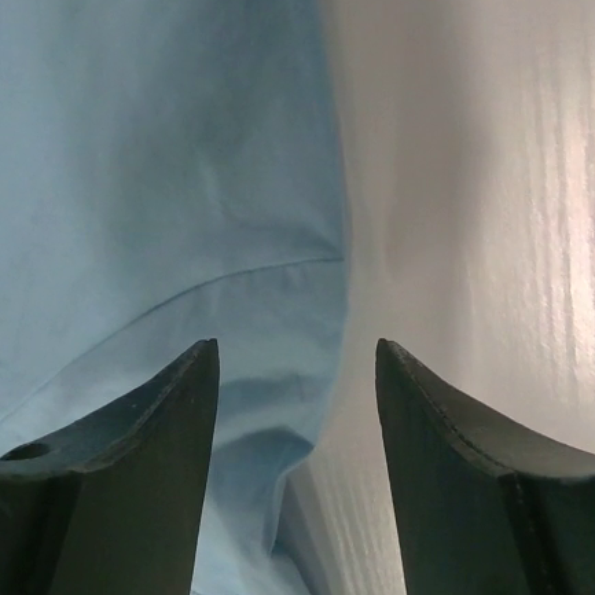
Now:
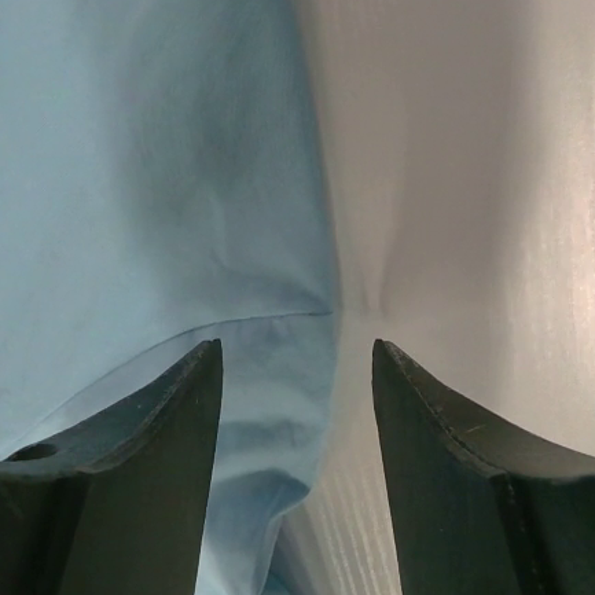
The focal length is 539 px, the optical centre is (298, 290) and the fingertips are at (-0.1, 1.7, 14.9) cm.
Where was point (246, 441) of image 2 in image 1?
[254, 399]
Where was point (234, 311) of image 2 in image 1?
[245, 263]
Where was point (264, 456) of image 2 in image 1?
[272, 413]
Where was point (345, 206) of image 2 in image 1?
[355, 158]
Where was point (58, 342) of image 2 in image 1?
[53, 306]
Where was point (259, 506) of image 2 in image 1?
[266, 464]
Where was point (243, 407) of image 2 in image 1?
[252, 363]
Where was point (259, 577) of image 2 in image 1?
[268, 533]
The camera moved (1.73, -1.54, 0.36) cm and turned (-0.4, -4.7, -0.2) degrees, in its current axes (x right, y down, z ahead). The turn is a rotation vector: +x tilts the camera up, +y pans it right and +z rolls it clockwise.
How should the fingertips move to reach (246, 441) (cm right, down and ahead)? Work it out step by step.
Match in image 1: (254, 399)
Lens distortion: small
Corrected for the turn = (254, 399) rotated by (0.4, 4.7, 0.2) degrees = (298, 395)
Disparity in x = 298 − 246 = 52 px
Pixels from centre = 298 − 298 = 0 px
Depth = (focal length × move right − pixels from centre × move ahead) ÷ disparity = (539 × 1.73 − 0 × 0.36) ÷ 52 = (932.47 − 0) ÷ 52 = 932.47 ÷ 52 = 17.9 cm
Right of the camera = (x − centre x) × depth ÷ focal length = (246 − 298) × 17.9 ÷ 539 = -1.7 cm
Down from the camera = (y − centre y) × depth ÷ focal length = (441 − 290) × 17.9 ÷ 539 = 5.0 cm
From the fingertips = (right, down, depth) − fingertips = (-1.7, 5.0, 17.9) − (-0.1, 1.7, 14.9) = (-1.6, 3.3, 3.0) cm
Is that point where the fingertips would close? no
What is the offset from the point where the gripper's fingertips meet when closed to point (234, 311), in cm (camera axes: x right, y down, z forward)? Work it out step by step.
Match in image 1: (245, 263)
Lens distortion: small
Corrected for the turn = (245, 263) rotated by (0.4, 4.7, 0.2) degrees = (289, 259)
Disparity in x = 289 − 234 = 55 px
Pixels from centre = 289 − 298 = -9 px
Depth = (focal length × move right − pixels from centre × move ahead) ÷ disparity = (539 × 1.73 − (-9) × 0.36) ÷ 55 = (932.47 − (-3.24)) ÷ 55 = 935.71 ÷ 55 = 17.0 cm
Right of the camera = (x − centre x) × depth ÷ focal length = (234 − 298) × 17.0 ÷ 539 = -2.0 cm
Down from the camera = (y − centre y) × depth ÷ focal length = (311 − 290) × 17.0 ÷ 539 = 0.7 cm
From the fingertips = (right, down, depth) − fingertips = (-2.0, 0.7, 17.0) − (-0.1, 1.7, 14.9) = (-1.9, -1.0, 2.1) cm
Is that point where the fingertips would close? no
